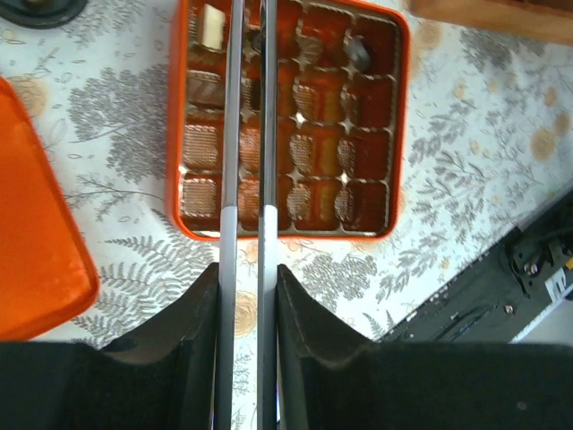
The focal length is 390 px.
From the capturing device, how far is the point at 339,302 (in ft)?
1.257

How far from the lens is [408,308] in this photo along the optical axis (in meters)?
0.419

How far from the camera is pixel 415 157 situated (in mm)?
406

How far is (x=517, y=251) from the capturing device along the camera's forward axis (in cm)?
46.3

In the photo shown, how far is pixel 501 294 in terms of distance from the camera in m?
0.470

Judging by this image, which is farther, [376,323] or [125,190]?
[376,323]

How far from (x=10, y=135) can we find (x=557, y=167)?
577 mm

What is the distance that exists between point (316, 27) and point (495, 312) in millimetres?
378

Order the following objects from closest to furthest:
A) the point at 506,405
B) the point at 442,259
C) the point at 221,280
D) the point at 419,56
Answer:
the point at 506,405 < the point at 221,280 < the point at 419,56 < the point at 442,259

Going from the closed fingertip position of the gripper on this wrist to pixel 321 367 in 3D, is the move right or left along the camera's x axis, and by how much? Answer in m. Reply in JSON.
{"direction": "right", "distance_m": 0.019}

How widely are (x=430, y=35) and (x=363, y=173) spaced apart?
0.178m

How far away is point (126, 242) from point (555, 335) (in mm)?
538

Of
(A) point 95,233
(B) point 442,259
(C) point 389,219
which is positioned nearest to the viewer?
(A) point 95,233

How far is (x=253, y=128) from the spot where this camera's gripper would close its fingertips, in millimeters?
175

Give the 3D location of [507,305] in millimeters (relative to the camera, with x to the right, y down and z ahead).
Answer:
(259, 108, 473)

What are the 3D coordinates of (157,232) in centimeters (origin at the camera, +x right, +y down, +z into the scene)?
(-10.6, 1.4, 30.6)

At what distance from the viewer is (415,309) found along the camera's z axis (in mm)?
424

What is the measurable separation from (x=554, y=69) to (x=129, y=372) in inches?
22.78

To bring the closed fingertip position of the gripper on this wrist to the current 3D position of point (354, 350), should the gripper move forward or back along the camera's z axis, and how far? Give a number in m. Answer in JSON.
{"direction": "back", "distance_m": 0.077}

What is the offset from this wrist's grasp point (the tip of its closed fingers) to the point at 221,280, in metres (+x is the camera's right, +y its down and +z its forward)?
(-0.006, 0.000, -0.030)

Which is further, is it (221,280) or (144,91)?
(144,91)

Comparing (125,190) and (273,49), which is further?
(125,190)

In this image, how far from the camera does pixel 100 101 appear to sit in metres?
0.280

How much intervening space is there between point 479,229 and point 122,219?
38.0cm

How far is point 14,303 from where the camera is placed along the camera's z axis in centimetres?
26.5

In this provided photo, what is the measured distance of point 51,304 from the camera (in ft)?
0.903

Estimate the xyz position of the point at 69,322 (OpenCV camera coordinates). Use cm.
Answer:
(-16.9, 8.4, 28.4)
